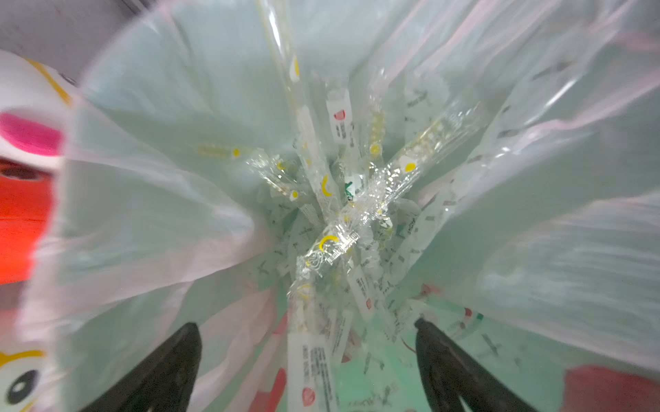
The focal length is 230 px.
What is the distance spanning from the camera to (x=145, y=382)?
0.064 meters

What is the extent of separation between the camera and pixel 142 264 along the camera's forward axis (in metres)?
0.112

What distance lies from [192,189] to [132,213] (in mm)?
32

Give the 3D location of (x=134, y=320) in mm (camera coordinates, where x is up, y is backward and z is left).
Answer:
(-51, -108, 83)

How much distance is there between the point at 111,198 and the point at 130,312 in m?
0.049

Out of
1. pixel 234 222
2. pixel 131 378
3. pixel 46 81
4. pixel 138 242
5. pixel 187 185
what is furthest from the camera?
pixel 46 81

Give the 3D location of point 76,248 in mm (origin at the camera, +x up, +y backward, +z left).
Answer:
(-17, -91, 93)

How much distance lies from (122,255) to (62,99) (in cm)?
18.1

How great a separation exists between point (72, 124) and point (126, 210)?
0.038 meters

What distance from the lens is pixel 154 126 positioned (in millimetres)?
108

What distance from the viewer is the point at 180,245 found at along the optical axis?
0.428 feet

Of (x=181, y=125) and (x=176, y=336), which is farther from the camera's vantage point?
(x=181, y=125)

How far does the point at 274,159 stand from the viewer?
193 millimetres

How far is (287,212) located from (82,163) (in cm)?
15.3

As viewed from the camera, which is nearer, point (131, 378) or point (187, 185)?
point (131, 378)

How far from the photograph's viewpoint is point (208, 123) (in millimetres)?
127

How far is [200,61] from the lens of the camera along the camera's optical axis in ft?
0.307

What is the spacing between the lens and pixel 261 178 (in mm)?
191

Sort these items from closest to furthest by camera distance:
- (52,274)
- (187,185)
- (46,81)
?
(52,274) → (187,185) → (46,81)

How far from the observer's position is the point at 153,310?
11.5cm

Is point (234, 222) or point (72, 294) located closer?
point (72, 294)

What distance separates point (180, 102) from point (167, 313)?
3.93 inches

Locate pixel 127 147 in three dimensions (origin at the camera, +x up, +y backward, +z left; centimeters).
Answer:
(2.3, -10.2, 8.2)
